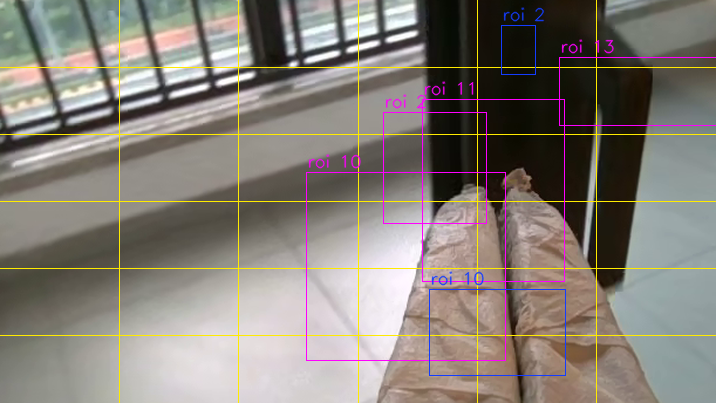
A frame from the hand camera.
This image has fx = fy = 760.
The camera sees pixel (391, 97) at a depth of 2.47 m.
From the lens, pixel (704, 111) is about 2.48 m away.
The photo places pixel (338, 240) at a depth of 2.17 m.
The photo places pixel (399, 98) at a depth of 2.48 m.
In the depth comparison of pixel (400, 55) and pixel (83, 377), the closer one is pixel (83, 377).
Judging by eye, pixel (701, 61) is 2.74 m from the camera.
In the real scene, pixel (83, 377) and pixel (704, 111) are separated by 2.05 m, point to point.
